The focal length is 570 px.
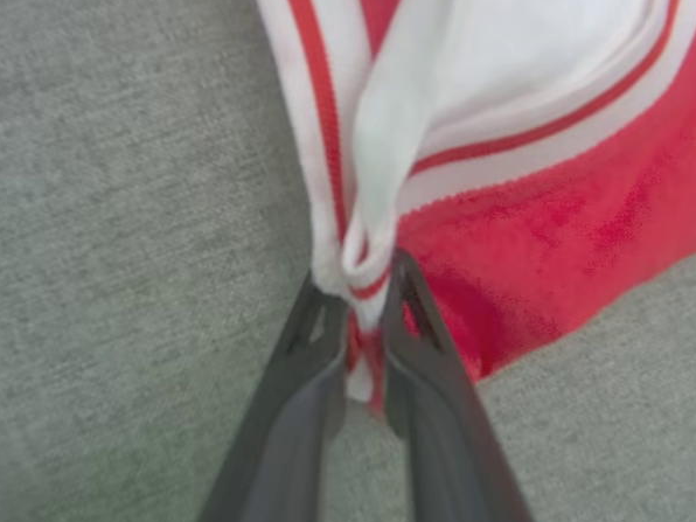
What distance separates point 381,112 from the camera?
0.321 feet

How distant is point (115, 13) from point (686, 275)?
0.130m

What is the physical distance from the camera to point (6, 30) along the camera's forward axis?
97mm

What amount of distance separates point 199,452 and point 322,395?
0.044m

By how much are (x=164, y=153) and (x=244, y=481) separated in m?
0.063

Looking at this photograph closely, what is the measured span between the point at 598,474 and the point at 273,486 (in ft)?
0.297

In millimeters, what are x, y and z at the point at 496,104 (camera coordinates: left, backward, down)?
(-29, -108, -30)

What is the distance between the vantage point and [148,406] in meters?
0.105

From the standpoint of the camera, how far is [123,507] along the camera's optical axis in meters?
0.105

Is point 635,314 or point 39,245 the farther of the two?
point 635,314

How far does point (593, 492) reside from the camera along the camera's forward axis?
0.412 feet

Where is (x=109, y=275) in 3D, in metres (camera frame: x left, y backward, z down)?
(0.043, -0.102, 0.002)

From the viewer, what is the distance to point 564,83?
11.0 centimetres

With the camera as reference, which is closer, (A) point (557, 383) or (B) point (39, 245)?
(B) point (39, 245)

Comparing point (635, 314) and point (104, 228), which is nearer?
point (104, 228)

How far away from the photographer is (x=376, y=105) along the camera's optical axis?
3.86 inches

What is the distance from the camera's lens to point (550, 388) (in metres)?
0.121

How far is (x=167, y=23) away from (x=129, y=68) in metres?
0.011

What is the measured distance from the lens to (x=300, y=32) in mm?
101

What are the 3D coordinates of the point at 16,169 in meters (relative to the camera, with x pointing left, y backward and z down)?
(0.059, -0.098, -0.016)
